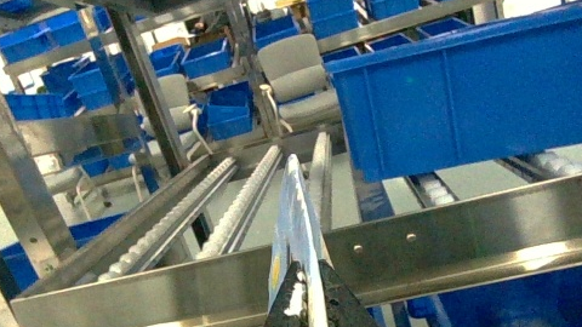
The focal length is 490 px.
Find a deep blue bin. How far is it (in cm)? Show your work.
Position in the image: (474, 68)
Edges: (482, 26), (506, 157)
Size in pixels = √((506 - 482)² + (157 - 26)²) = 133 px
Actual size ≈ 17.7 cm
Depth = focal length × actual size / size in pixels = 490 × 17.7 / 133 = 65.2 cm
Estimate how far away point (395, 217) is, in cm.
52.9
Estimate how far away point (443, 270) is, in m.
0.544
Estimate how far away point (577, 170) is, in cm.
55.9
